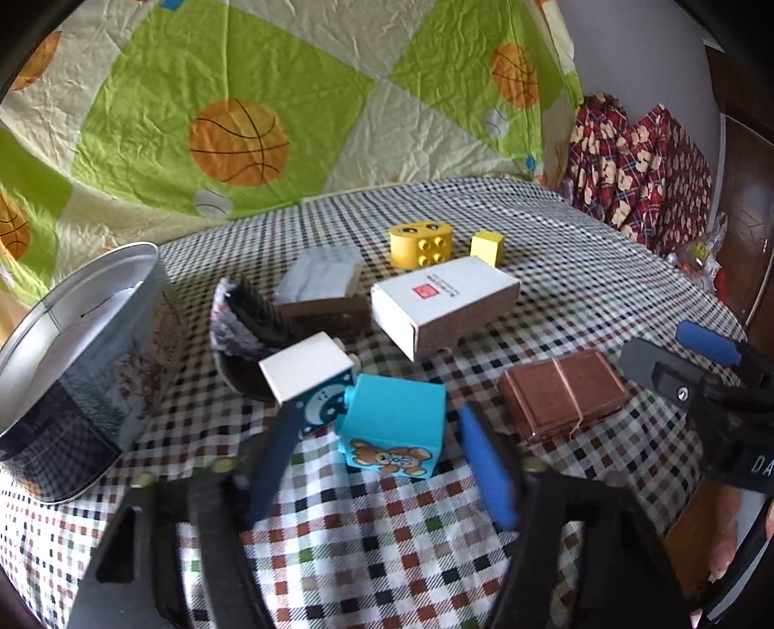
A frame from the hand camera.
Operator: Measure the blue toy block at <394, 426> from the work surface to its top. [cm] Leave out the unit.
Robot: 3.2
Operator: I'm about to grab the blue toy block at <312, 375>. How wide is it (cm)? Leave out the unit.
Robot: 3.9
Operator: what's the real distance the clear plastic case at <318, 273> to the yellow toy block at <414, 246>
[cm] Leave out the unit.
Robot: 8.8
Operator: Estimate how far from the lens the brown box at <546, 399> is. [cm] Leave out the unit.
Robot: 12.8
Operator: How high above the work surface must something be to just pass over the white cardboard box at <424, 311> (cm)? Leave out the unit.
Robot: 4.6
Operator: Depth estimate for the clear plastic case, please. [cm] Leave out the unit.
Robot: 22.1
